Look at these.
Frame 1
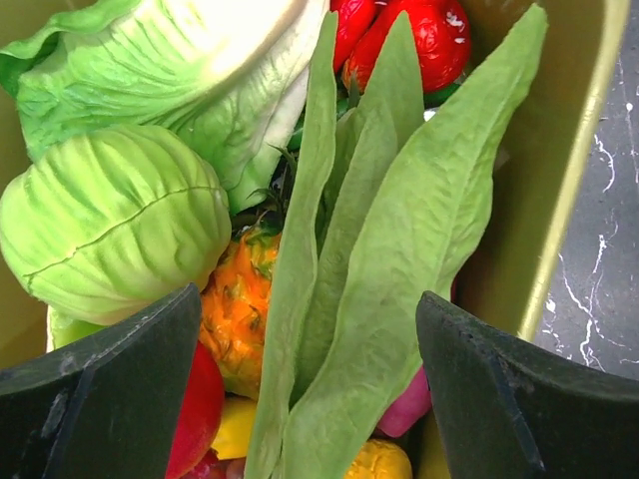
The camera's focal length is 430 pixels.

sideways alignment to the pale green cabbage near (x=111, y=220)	73 mm left.
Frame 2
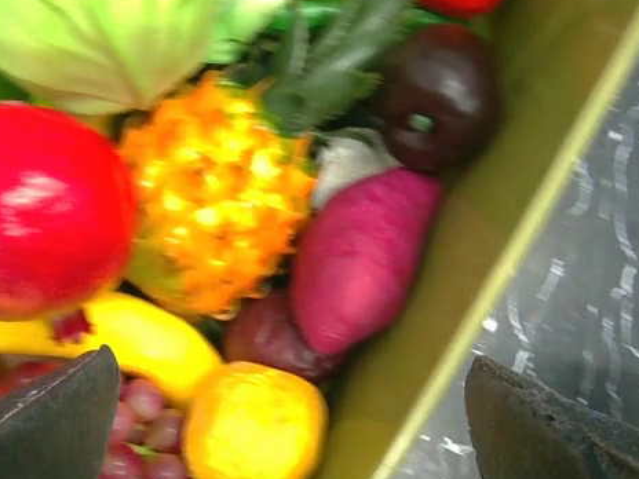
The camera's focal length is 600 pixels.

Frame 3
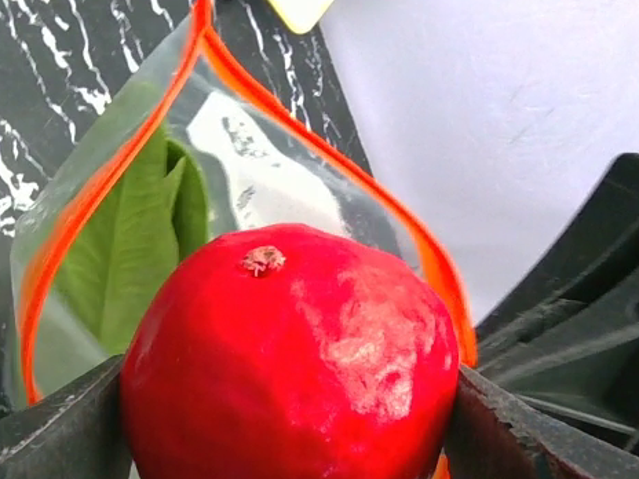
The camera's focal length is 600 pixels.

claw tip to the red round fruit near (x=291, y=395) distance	47 mm.
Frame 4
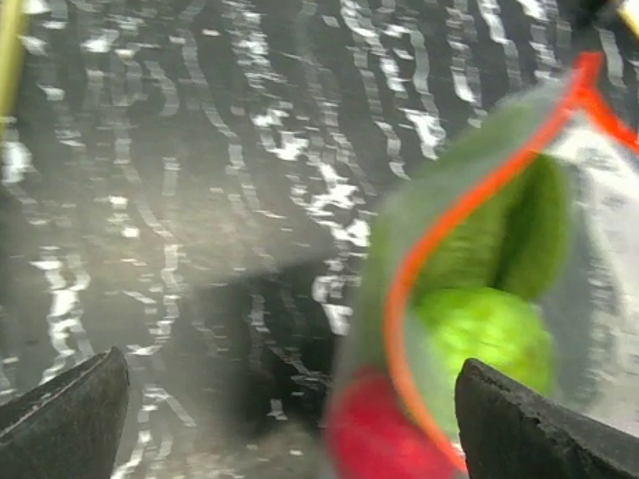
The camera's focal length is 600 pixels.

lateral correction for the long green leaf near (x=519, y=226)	84 mm right.
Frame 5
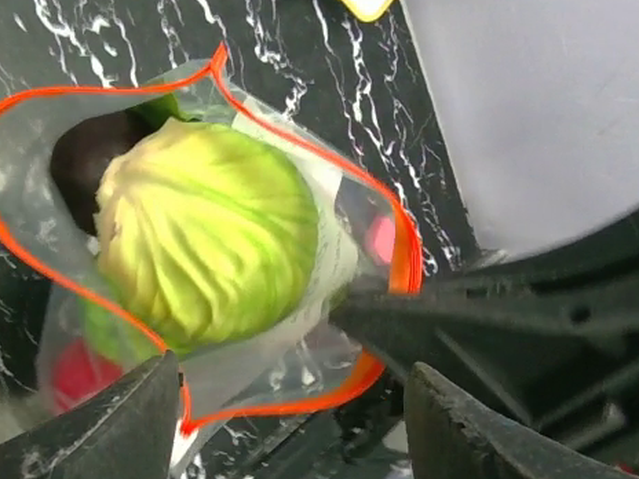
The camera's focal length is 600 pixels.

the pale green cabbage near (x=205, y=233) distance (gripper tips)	87 mm.
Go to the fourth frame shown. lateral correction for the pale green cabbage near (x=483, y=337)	Right.
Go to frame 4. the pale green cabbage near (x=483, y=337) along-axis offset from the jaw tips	46 mm.
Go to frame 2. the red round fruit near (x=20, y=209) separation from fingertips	92 mm.
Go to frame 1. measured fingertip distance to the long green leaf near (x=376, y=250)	31 mm.
